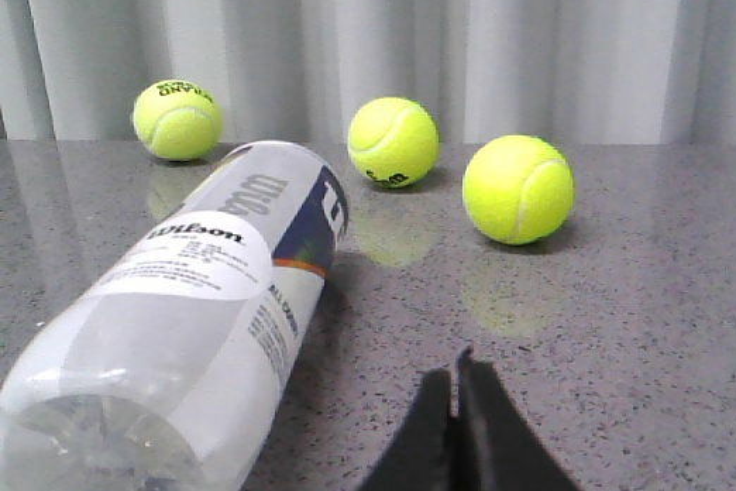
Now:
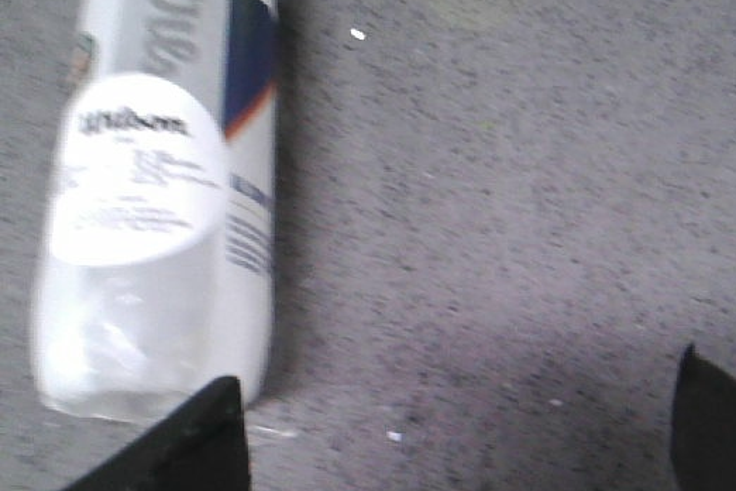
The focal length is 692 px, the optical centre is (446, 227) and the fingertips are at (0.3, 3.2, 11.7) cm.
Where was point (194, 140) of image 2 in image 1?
[246, 248]
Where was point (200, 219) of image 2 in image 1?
[231, 289]
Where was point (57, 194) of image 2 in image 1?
[108, 272]
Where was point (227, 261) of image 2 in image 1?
[247, 330]
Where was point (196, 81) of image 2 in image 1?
[260, 222]
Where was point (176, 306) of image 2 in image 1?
[181, 333]
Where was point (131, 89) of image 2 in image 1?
[205, 216]
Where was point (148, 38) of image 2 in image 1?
[231, 198]
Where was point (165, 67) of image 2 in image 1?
[239, 211]
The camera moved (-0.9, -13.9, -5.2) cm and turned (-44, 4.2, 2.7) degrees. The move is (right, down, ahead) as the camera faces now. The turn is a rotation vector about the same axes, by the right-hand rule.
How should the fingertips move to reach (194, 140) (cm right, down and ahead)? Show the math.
Same point in image 1: (246, 248)
Lens distortion: small
Without the rotation = (246, 248) rotated by (44, -4.2, -2.7) degrees = (91, -395)
Disparity in y = -395 - 140 = -535 px
Pixels from centre = -395 - 227 = -622 px
Depth = (focal length × move down - pixels from centre × move ahead) / disparity = (692 × (-13.9) - (-622) × (-5.2)) / (-535) = (-9618.8 - 3234.4) / (-535) = -12853.2 / (-535) = 24.0 cm
Right of the camera = (x - centre x) × depth / focal length = (194 - 446) × 24.0 / 692 = -8.7 cm
Down from the camera = (y - centre y) × depth / focal length = (140 - 227) × 24.0 / 692 = -3.0 cm
Offset = (right, down, depth) - fingertips = (-8.7, -3.0, 24.0) - (0.3, 3.2, 11.7) = (-9.0, -6.2, 12.3) cm
Is that point where the fingertips would close? no
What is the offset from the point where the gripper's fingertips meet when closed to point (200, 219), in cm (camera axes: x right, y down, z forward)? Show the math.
Same point in image 1: (231, 289)
Lens distortion: small
Without the rotation = (231, 289) rotated by (44, -4.2, -2.7) degrees = (91, -322)
Disparity in y = -322 - 219 = -541 px
Pixels from centre = -322 - 227 = -549 px
Depth = (focal length × move down - pixels from centre × move ahead) / disparity = (692 × (-13.9) - (-549) × (-5.2)) / (-541) = (-9618.8 - 2854.8) / (-541) = -12473.6 / (-541) = 23.1 cm
Right of the camera = (x - centre x) × depth / focal length = (200 - 446) × 23.1 / 692 = -8.2 cm
Down from the camera = (y - centre y) × depth / focal length = (219 - 227) × 23.1 / 692 = -0.3 cm
Offset = (right, down, depth) - fingertips = (-8.2, -0.3, 23.1) - (0.3, 3.2, 11.7) = (-8.5, -3.5, 11.4) cm
Is that point where the fingertips would close? no
